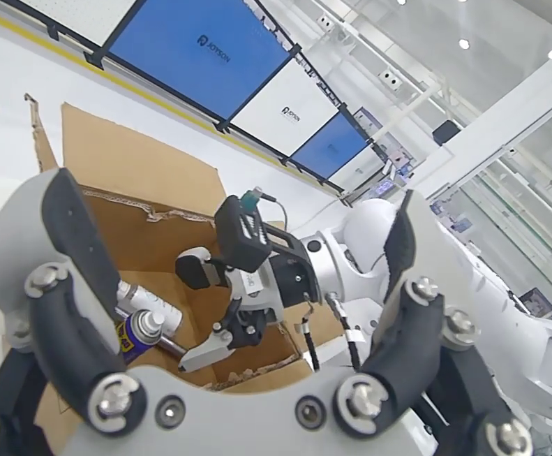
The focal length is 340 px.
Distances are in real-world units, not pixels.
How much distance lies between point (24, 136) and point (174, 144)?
1209mm

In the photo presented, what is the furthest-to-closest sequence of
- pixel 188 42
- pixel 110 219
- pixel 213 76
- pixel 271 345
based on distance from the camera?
pixel 213 76 > pixel 188 42 > pixel 271 345 > pixel 110 219

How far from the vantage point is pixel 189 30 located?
2.332 metres

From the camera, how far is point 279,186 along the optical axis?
3934mm

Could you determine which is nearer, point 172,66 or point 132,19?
point 132,19

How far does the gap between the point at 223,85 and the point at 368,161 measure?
12.651ft

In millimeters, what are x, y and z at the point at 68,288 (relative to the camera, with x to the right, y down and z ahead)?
(-49, 15, 76)

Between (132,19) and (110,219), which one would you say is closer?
(110,219)

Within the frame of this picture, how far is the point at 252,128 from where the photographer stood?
3737 millimetres

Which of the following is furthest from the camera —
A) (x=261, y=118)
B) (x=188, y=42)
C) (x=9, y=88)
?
(x=261, y=118)

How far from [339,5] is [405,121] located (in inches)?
123.98

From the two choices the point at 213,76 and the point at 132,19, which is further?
the point at 213,76

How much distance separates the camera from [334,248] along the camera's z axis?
35.2cm

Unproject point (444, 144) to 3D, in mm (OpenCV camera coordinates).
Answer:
(3326, -1643, 6737)

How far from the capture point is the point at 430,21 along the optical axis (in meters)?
7.528

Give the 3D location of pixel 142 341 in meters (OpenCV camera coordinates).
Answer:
(-0.148, 0.126, 0.373)

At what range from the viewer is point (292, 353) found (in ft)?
1.647

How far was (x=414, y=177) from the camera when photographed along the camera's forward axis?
7.058m

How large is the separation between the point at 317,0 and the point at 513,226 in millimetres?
6837

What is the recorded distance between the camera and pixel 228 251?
0.276 meters

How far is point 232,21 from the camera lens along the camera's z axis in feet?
8.087

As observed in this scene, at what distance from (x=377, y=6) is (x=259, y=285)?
372.05 inches

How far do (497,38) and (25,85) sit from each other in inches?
351.24
